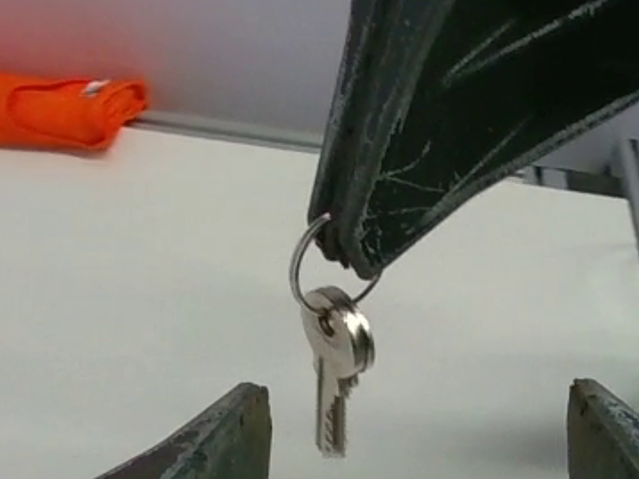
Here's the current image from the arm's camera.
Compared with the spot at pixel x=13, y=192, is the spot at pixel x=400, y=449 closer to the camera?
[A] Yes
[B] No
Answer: A
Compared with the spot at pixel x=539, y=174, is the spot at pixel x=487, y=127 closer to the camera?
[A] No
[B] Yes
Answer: B
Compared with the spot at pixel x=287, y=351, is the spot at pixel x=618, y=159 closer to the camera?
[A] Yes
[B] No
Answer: B
